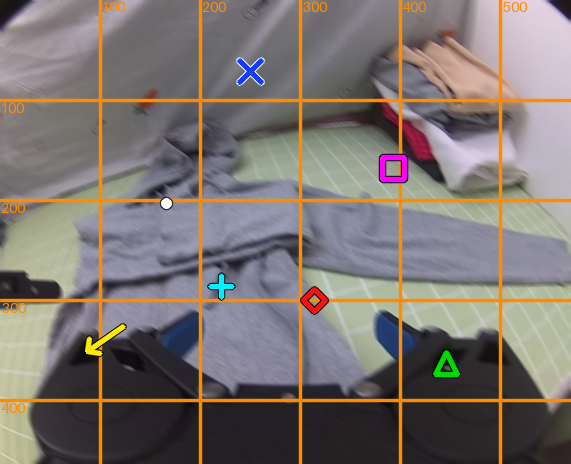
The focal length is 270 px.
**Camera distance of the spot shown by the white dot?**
I'd estimate 37.1 centimetres.

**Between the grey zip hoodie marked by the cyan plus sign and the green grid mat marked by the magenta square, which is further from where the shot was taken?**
The green grid mat is more distant.

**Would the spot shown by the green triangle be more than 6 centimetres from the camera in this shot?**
yes

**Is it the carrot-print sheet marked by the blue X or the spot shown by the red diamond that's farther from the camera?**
The carrot-print sheet marked by the blue X is the more distant one.

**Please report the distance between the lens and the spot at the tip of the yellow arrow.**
The spot at the tip of the yellow arrow sits about 6.5 centimetres away.

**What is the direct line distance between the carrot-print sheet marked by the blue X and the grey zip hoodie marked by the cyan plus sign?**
Looks like 42.8 centimetres.

